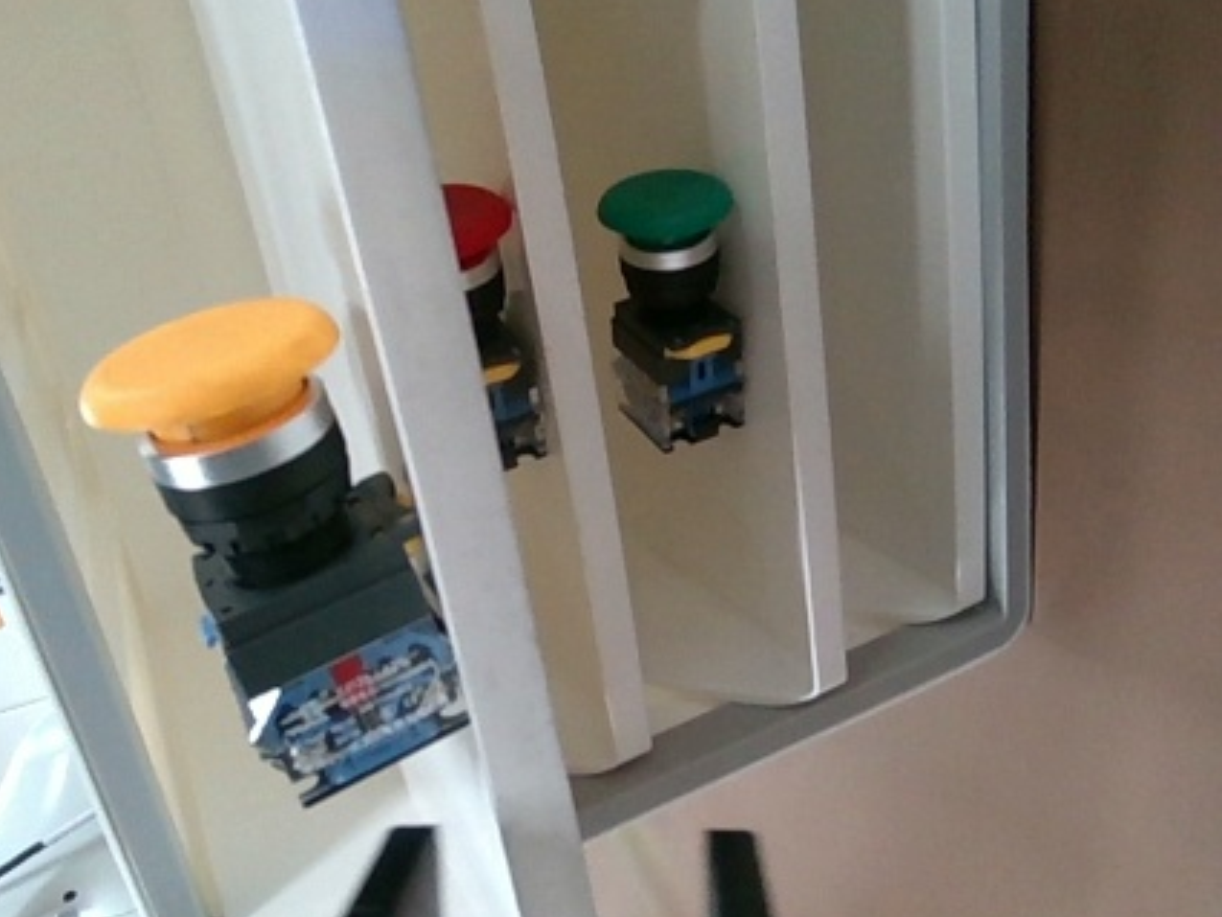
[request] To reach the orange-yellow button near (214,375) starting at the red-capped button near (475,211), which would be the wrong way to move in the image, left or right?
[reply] right
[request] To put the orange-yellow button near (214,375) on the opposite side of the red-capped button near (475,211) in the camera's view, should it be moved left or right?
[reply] right
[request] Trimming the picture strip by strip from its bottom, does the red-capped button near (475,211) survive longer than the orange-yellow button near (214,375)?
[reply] yes
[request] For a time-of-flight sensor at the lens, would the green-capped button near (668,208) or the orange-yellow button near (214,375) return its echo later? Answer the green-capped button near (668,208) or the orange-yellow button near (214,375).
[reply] the green-capped button
